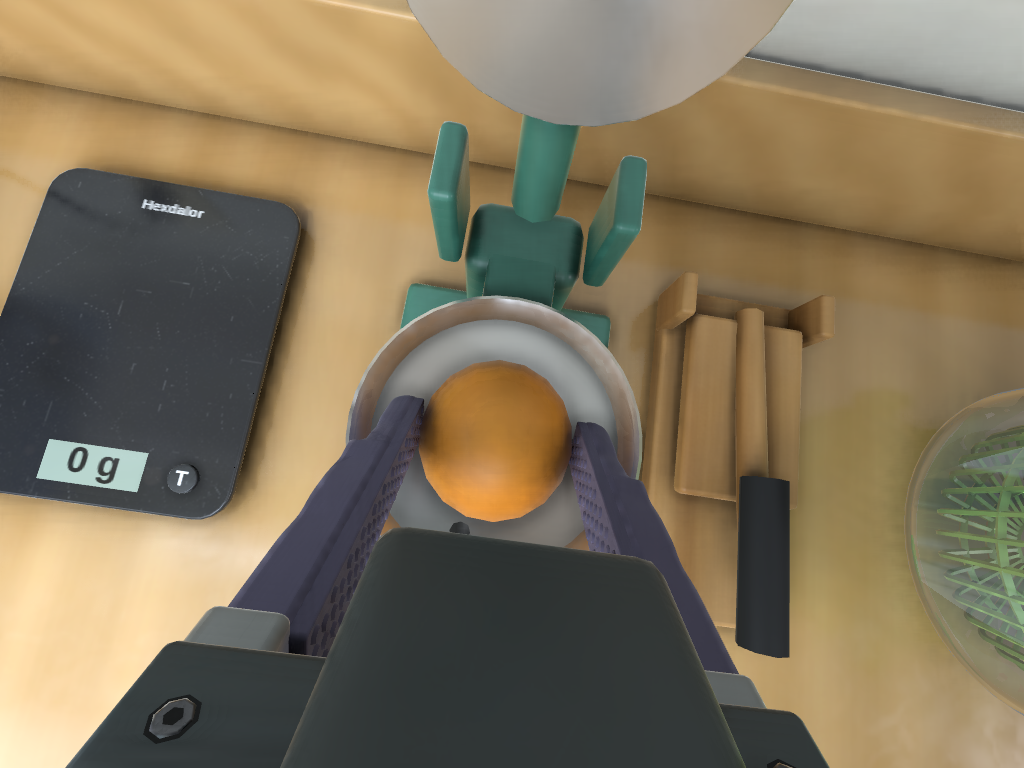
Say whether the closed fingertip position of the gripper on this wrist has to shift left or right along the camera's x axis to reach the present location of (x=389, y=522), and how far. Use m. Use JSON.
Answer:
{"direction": "left", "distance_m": 0.039}

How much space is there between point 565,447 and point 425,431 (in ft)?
0.161

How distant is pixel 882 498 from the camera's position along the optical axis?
13.13 inches

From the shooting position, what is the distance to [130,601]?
0.284 meters

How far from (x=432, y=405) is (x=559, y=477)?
5.1 cm

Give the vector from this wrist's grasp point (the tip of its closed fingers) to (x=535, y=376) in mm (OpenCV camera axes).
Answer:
(14, -20, -4)

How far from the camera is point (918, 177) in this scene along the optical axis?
0.303m

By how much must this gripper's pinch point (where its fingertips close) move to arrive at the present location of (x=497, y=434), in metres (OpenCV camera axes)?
(0.001, -0.001, -0.026)

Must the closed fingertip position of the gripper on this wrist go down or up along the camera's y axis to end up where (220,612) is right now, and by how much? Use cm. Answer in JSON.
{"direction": "down", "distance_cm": 1.7}

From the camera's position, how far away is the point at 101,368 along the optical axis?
0.290m

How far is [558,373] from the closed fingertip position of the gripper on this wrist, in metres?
0.035

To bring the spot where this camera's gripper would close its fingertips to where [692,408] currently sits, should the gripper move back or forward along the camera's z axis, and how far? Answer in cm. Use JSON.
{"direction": "forward", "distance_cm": 12.3}

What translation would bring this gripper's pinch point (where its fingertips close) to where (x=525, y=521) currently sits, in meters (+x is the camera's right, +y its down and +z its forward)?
(0.010, 0.035, 0.003)

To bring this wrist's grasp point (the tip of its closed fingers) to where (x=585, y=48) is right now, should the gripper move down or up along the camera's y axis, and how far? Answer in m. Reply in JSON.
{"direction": "up", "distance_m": 0.093}

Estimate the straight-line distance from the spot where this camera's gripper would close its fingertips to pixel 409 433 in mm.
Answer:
38

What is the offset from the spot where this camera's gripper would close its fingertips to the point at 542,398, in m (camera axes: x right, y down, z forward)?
(0.015, -0.012, -0.015)

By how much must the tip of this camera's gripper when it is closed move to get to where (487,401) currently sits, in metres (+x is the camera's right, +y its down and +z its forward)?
(-0.003, -0.011, -0.022)

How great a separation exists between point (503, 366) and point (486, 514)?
0.051m

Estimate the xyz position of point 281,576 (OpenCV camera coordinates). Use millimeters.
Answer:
(-40, 33, 78)

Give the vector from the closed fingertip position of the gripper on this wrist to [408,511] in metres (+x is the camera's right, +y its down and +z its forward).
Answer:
(-0.033, 0.030, 0.001)
